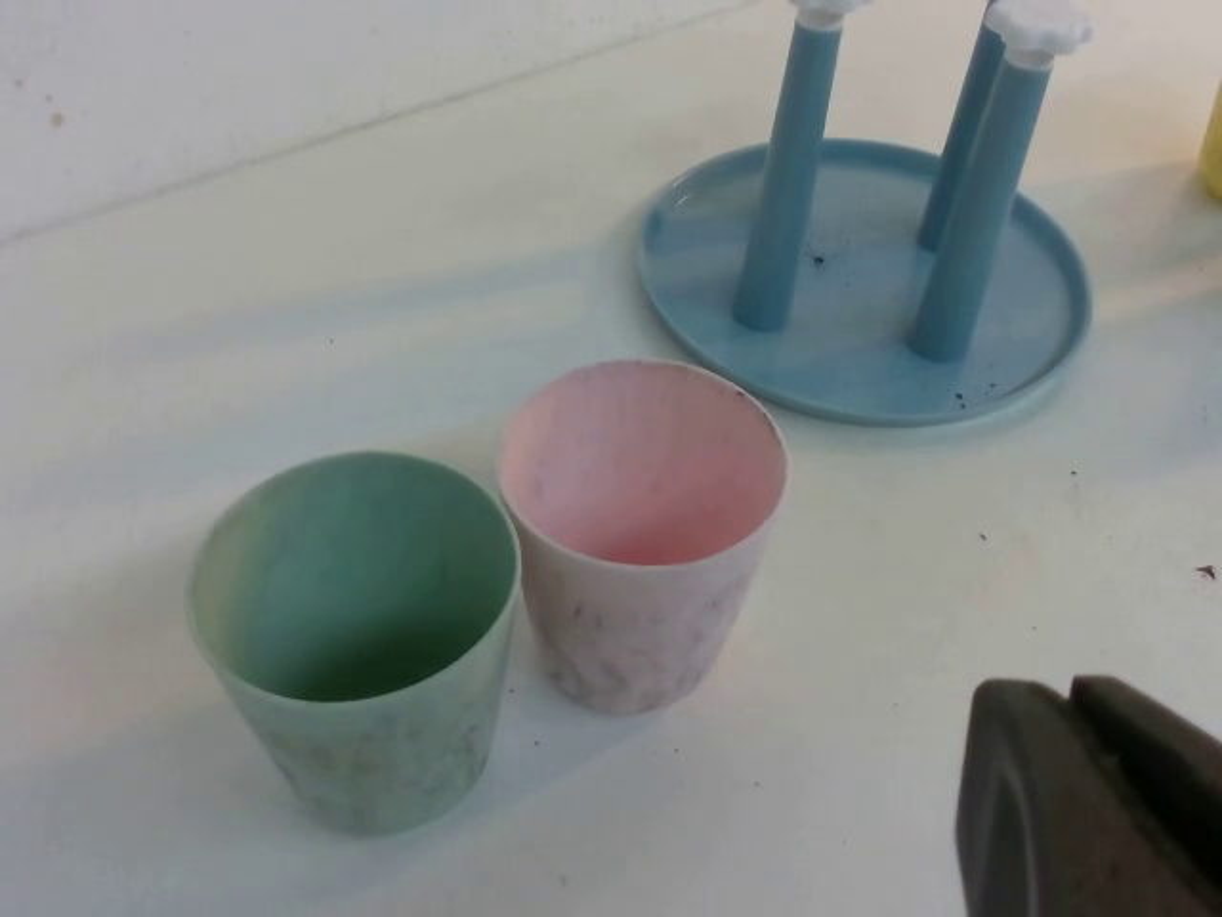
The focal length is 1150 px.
The true width of the pink cup @ 642,467 is 69mm.
From the image, the width of the green cup @ 354,597 is estimated at 76mm.
End to end, the pink cup @ 642,467 spans about 101mm.
Relative to the camera, the pink cup @ 642,467 sits at a depth of 344mm.
The estimated depth of the green cup @ 354,597 from the camera is 326mm.
